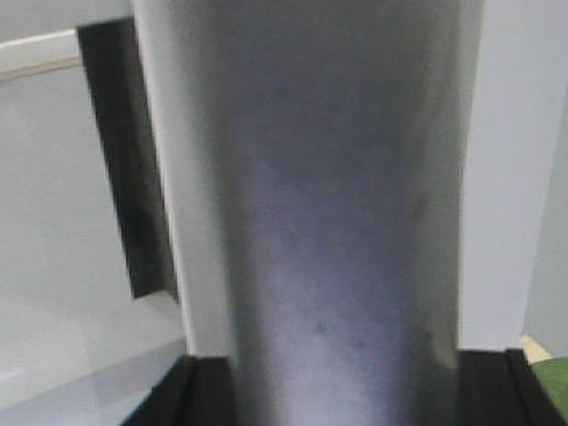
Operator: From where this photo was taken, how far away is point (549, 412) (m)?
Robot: 0.094
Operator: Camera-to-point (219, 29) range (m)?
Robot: 0.074
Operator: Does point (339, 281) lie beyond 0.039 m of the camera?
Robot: yes
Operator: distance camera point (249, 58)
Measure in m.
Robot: 0.075
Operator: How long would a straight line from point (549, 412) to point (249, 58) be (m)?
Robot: 0.056
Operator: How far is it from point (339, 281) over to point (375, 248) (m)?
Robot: 0.005
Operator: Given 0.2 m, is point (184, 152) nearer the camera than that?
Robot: yes
